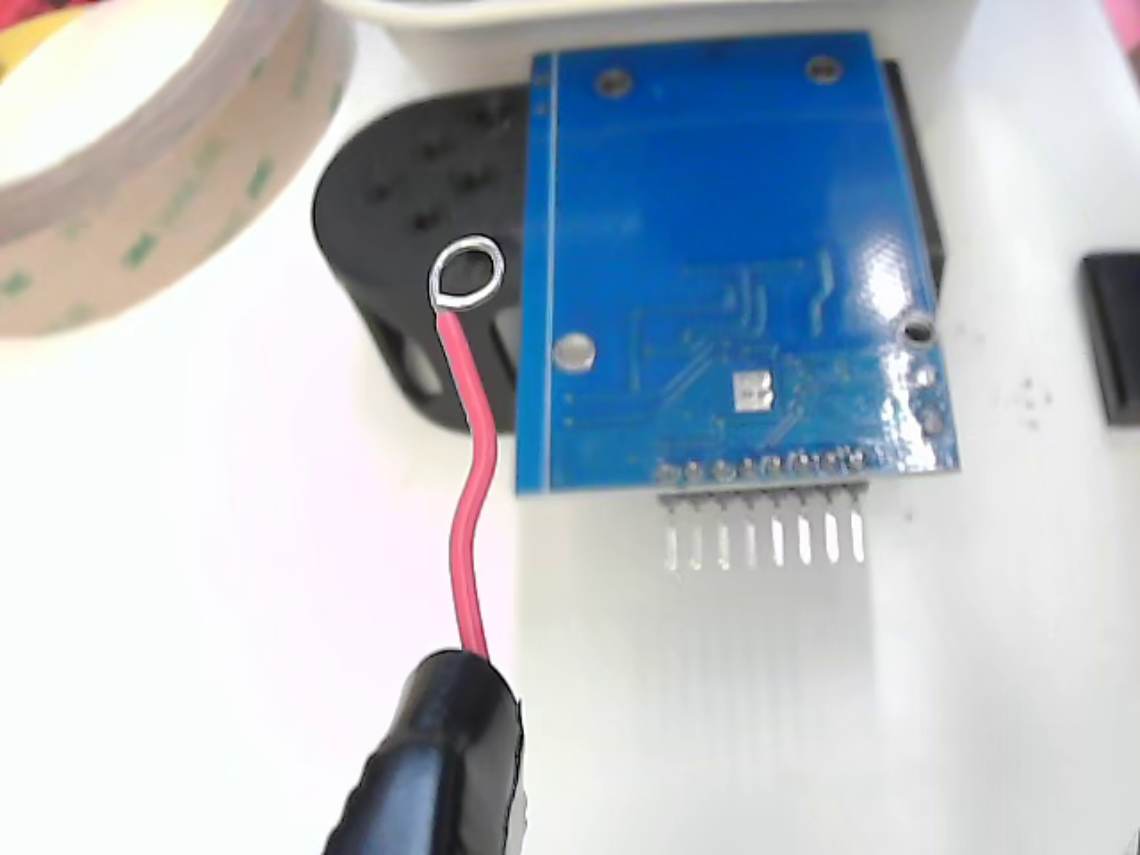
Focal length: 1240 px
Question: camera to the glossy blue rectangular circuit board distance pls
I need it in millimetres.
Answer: 258

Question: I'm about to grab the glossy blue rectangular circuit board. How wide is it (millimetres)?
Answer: 87

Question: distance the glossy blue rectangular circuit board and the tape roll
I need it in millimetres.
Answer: 195

